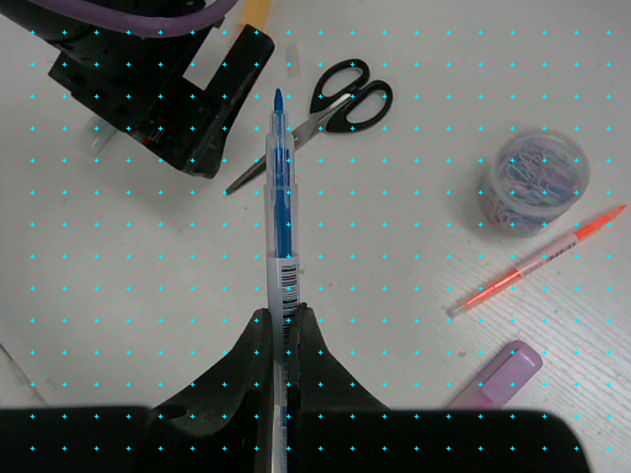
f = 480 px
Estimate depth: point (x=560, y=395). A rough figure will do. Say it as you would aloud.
thirty-two centimetres

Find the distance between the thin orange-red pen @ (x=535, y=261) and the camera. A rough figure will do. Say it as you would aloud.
thirty-four centimetres

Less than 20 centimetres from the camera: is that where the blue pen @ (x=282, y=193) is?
yes

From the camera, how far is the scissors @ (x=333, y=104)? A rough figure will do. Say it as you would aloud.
forty centimetres

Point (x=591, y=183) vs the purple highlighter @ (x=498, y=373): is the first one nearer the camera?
no

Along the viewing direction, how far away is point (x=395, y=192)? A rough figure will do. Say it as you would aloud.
thirty-seven centimetres

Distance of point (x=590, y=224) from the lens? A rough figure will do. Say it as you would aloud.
thirty-five centimetres

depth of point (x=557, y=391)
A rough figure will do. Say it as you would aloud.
thirty-two centimetres

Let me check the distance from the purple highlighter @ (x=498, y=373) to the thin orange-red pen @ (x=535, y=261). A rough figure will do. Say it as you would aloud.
nine centimetres

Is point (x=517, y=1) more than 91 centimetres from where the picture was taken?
no

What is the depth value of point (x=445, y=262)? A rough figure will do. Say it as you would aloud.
thirty-five centimetres

